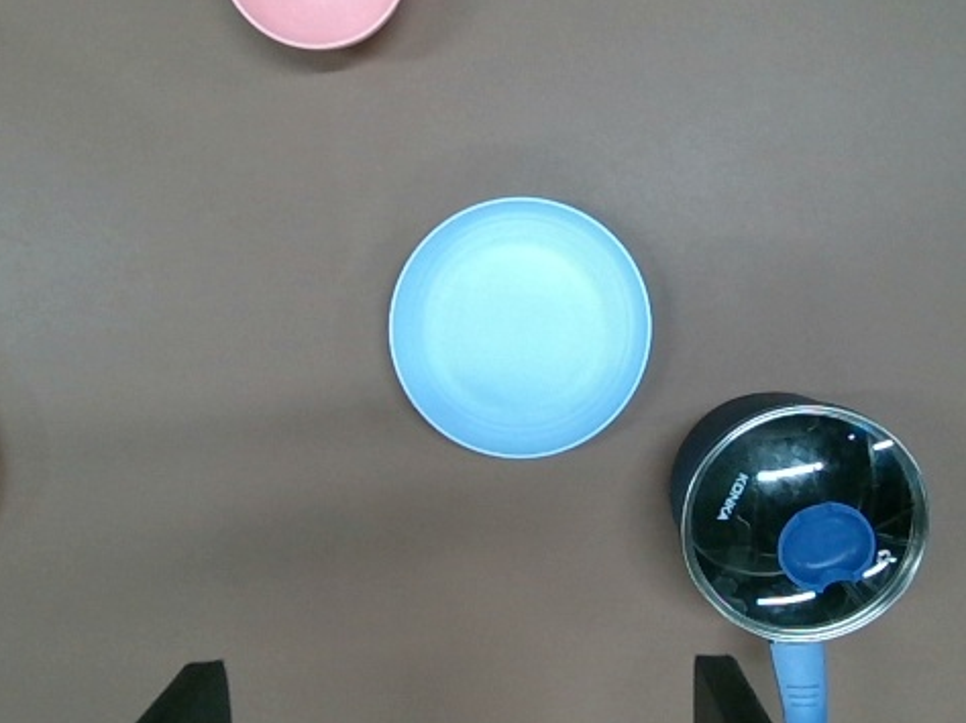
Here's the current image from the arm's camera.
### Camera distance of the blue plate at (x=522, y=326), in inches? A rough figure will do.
25 inches

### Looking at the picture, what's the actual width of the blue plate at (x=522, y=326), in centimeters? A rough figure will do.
20 centimeters

